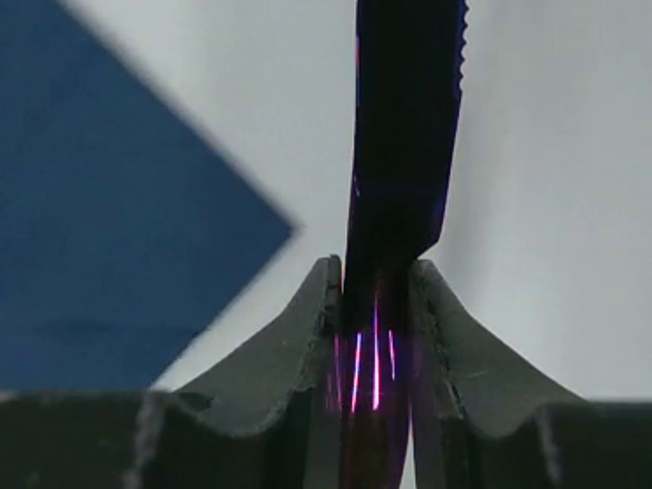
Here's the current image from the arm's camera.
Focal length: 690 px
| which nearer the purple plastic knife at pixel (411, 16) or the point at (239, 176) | The purple plastic knife at pixel (411, 16). |
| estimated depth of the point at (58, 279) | 12.4 inches. |
